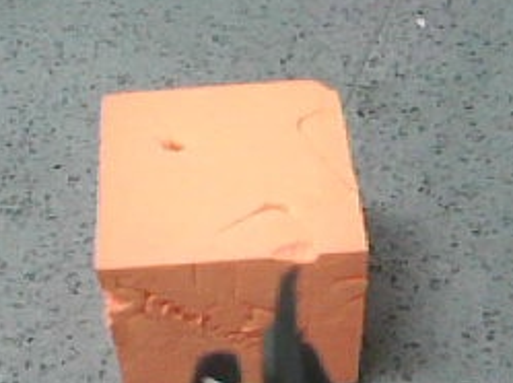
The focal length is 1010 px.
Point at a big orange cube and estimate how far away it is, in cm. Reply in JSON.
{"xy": [227, 188], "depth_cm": 24.4}
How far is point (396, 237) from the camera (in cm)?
30.8
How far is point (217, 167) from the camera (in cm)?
24.9
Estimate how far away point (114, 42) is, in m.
0.377
